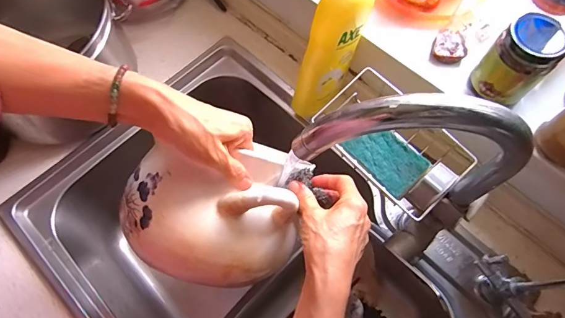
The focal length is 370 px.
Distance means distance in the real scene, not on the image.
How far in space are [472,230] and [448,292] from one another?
92 millimetres

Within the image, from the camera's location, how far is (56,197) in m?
0.554

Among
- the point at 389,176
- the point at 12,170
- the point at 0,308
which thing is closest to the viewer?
the point at 389,176

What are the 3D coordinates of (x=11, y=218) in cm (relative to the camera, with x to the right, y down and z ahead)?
(-38.8, 8.5, 53.6)

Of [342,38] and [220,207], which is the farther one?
[342,38]

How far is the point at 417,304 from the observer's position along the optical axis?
1.895 feet

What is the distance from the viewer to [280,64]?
67.0 centimetres

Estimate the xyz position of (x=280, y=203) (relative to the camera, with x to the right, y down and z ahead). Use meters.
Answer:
(-0.001, 0.042, 0.359)

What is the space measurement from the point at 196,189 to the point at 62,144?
1.043 feet

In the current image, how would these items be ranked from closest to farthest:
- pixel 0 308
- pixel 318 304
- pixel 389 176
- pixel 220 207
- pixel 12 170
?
1. pixel 318 304
2. pixel 220 207
3. pixel 389 176
4. pixel 0 308
5. pixel 12 170

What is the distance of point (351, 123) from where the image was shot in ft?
0.856

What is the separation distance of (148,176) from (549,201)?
0.490 meters

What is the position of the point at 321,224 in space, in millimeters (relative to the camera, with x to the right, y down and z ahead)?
(37, 62, 353)

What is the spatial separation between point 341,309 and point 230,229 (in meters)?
0.129

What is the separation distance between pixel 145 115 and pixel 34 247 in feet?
1.159

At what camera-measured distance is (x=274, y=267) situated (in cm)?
42.9

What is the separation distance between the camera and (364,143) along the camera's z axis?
0.445 metres

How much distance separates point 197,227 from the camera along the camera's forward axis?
366mm

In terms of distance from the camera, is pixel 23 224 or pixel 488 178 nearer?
pixel 488 178

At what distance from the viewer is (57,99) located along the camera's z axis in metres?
0.292

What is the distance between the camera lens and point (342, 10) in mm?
433

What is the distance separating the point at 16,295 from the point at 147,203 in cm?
28.2

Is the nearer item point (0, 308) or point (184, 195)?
point (184, 195)
